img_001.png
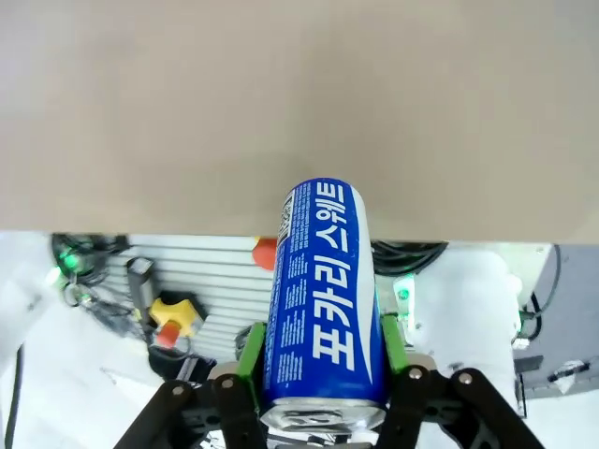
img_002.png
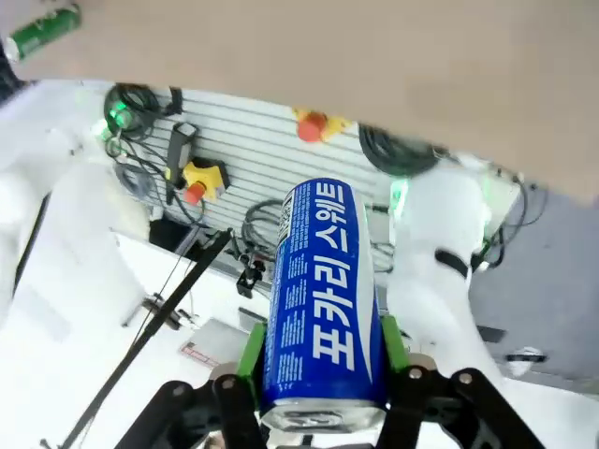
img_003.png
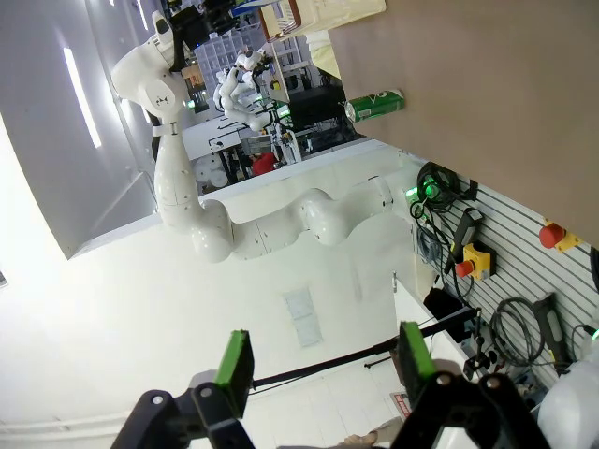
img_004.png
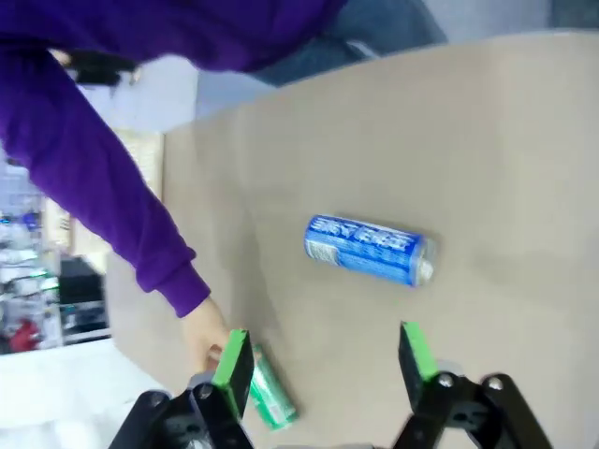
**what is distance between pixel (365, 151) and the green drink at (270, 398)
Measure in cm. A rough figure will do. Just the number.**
34

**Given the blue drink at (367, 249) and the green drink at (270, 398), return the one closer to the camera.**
blue drink

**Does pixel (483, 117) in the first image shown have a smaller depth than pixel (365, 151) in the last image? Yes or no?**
yes

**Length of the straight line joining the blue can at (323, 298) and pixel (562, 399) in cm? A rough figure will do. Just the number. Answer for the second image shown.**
307

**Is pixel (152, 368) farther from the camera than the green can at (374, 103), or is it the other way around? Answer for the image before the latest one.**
pixel (152, 368)

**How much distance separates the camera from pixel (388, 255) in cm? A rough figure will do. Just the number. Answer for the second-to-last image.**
224

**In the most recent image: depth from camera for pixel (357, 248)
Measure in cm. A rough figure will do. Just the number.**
32

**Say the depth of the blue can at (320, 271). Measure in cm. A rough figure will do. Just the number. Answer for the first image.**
12

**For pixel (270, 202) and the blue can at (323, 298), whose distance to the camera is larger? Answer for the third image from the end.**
pixel (270, 202)

